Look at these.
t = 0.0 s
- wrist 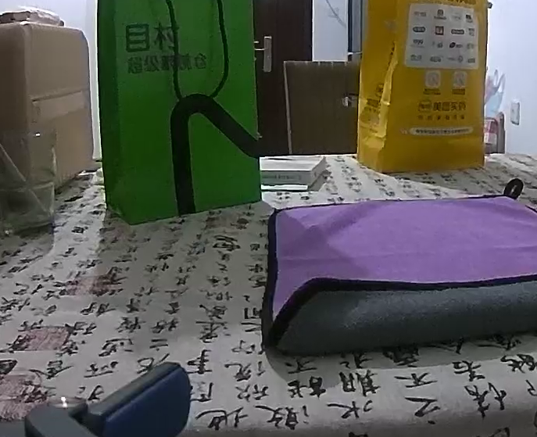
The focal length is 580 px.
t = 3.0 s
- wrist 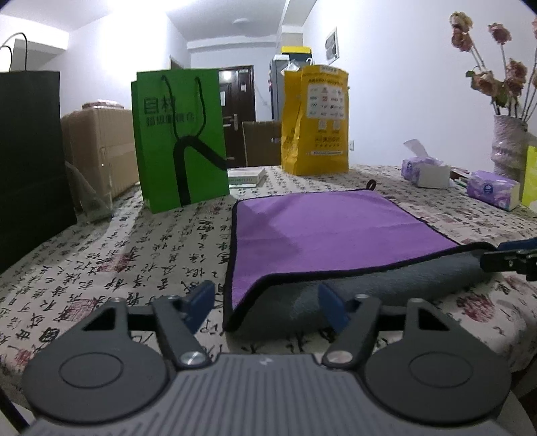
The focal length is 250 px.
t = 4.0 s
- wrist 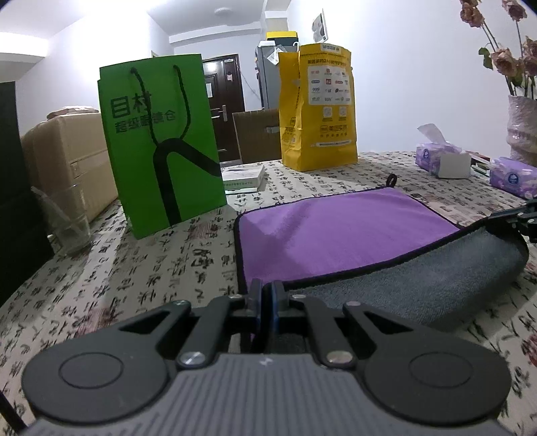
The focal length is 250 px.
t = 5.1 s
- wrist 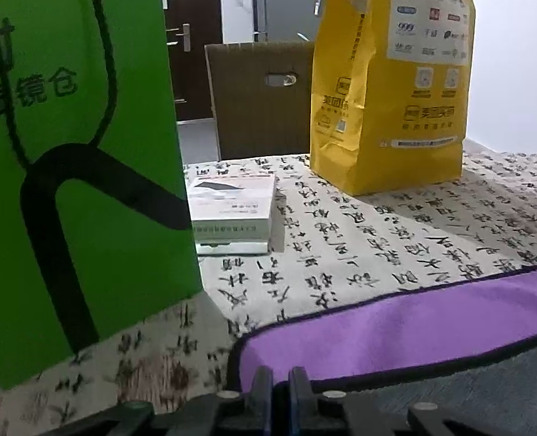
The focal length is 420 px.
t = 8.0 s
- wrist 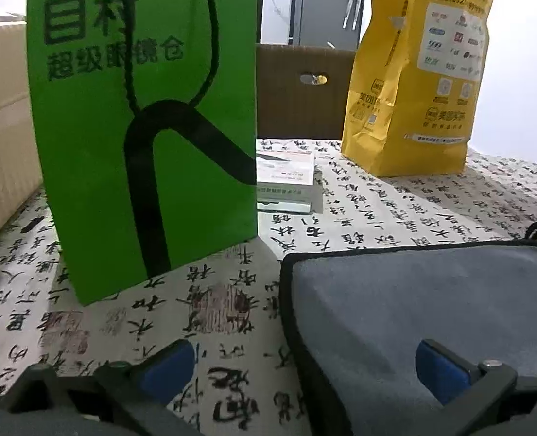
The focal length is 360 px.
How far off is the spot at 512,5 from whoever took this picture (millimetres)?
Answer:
927mm
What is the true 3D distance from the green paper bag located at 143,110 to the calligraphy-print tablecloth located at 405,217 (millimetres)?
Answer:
287mm
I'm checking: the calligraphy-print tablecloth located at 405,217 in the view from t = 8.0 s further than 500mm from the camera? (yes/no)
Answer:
No
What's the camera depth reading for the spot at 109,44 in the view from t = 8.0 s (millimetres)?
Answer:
194mm
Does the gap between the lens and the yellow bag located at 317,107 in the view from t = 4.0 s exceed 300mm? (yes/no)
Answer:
Yes
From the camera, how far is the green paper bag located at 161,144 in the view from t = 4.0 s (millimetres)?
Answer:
335mm
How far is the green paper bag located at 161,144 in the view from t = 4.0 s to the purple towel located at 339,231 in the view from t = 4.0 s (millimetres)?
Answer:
277mm
